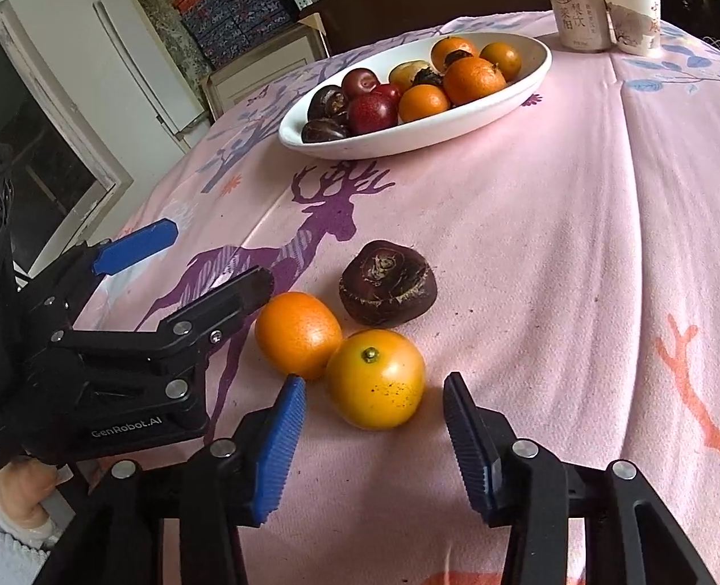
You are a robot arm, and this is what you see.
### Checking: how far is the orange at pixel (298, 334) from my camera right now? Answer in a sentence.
In this image, the depth of the orange at pixel (298, 334) is roughly 141 mm.

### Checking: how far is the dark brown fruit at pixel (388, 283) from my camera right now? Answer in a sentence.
In this image, the depth of the dark brown fruit at pixel (388, 283) is roughly 144 mm.

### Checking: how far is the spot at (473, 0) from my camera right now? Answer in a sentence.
In this image, the depth of the spot at (473, 0) is roughly 766 mm.

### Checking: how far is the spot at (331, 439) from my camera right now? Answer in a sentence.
In this image, the depth of the spot at (331, 439) is roughly 131 mm.

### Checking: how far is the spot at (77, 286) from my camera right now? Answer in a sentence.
In this image, the depth of the spot at (77, 286) is roughly 142 mm.

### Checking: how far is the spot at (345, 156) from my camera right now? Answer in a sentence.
In this image, the depth of the spot at (345, 156) is roughly 232 mm.

